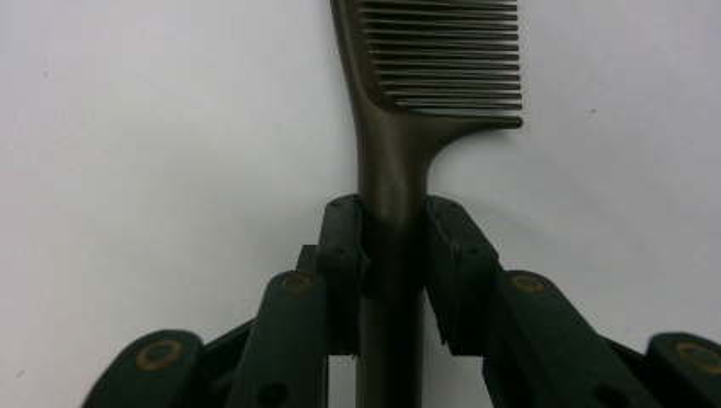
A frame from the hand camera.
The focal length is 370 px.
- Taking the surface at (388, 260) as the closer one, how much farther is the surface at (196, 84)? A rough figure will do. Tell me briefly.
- The gap is 25mm.
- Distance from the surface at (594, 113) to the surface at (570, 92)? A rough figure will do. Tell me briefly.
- Roughly 9mm in a straight line.
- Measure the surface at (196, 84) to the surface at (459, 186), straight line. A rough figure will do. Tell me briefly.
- I get 81mm.
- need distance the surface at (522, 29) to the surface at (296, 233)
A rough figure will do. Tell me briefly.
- Estimated: 85mm.
